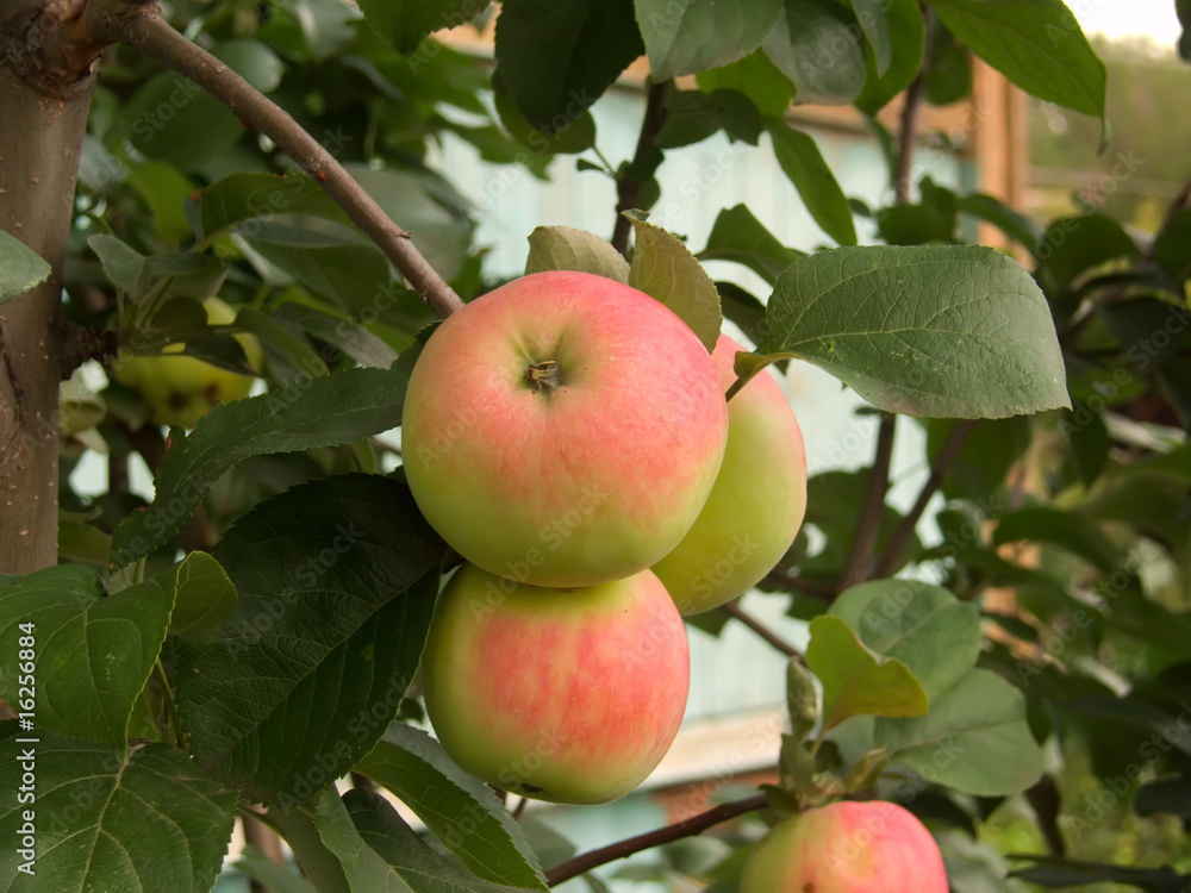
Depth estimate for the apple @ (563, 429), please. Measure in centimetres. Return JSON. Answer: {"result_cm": 36.2}
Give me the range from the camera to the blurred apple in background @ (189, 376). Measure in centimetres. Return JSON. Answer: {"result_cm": 59.8}
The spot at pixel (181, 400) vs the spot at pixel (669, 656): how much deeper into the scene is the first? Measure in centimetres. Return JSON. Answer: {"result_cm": 20.6}
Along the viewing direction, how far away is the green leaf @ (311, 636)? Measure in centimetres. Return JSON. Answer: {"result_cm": 39.7}
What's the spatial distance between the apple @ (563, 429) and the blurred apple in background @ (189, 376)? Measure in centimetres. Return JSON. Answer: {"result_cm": 27.6}
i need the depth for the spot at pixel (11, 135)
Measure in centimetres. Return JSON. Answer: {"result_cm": 42.7}
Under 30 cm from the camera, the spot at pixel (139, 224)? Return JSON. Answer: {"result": false}
